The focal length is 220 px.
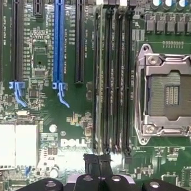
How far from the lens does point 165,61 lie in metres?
0.224

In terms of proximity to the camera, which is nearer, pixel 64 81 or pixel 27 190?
pixel 27 190

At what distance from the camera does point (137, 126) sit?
9.04 inches

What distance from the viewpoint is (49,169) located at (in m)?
0.226

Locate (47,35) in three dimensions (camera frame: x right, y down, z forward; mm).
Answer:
(-48, -60, 221)

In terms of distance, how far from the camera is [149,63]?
224 millimetres

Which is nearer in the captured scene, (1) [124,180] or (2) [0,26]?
(1) [124,180]

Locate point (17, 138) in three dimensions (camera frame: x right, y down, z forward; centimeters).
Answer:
(-7.6, 4.2, 21.7)

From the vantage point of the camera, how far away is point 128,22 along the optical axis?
0.730 ft

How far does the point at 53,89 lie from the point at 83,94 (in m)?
0.030

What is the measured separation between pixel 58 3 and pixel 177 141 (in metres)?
0.184

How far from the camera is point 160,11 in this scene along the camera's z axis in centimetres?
22.8

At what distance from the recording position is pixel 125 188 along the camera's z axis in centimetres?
10.0

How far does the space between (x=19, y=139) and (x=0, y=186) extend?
0.055 metres

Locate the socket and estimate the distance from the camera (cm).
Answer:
(171, 94), 23.0 cm

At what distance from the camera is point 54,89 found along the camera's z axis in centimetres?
22.4

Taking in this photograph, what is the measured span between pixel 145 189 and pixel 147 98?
0.450 ft
